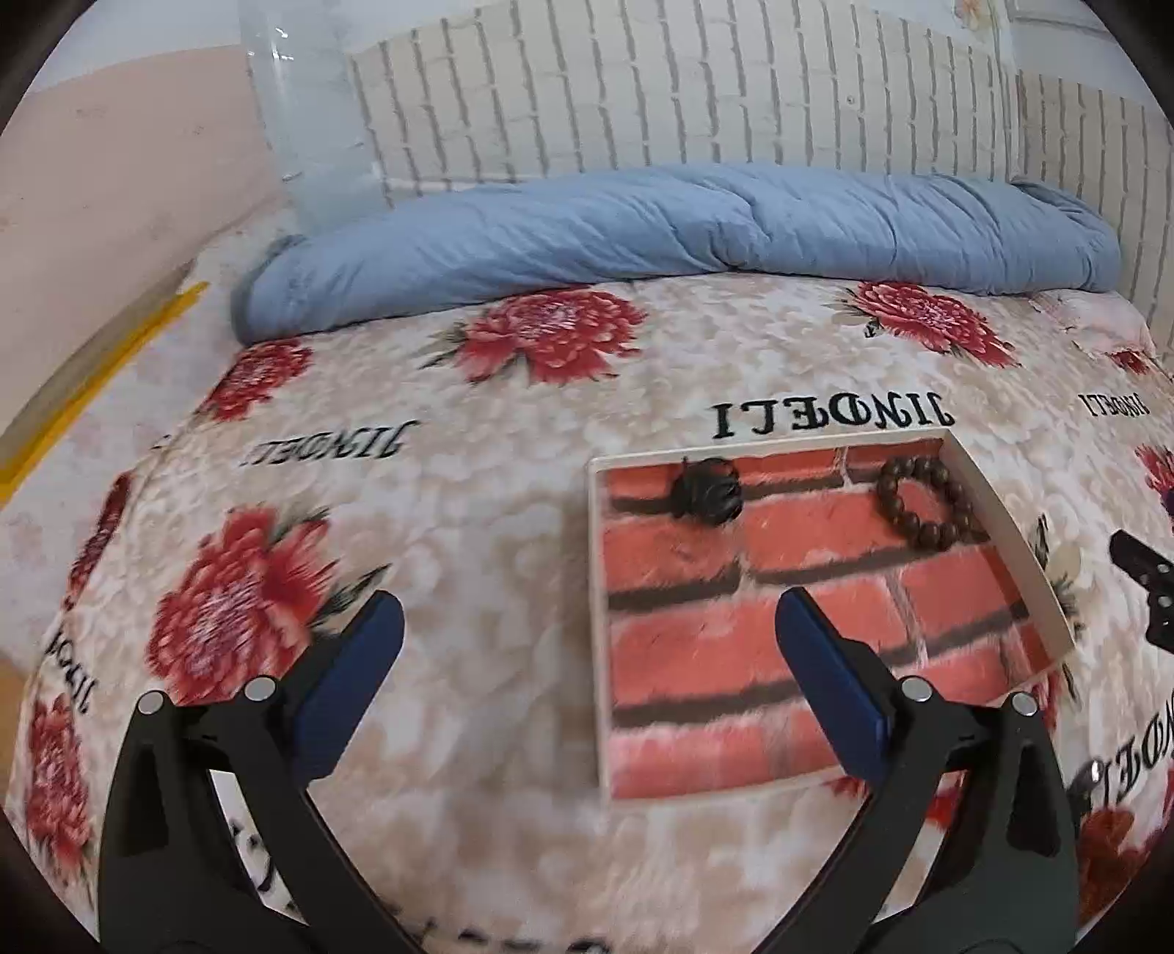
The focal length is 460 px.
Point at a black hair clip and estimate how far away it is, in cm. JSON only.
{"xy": [705, 496], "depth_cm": 30.5}
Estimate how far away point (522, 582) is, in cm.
30.6
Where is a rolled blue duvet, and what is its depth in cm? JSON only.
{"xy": [661, 235], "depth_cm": 61.5}
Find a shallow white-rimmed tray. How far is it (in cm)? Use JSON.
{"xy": [596, 588], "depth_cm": 26.2}
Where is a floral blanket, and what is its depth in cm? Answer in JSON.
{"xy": [441, 456], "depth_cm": 42.0}
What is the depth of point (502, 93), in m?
0.759
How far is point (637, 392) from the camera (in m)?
0.455
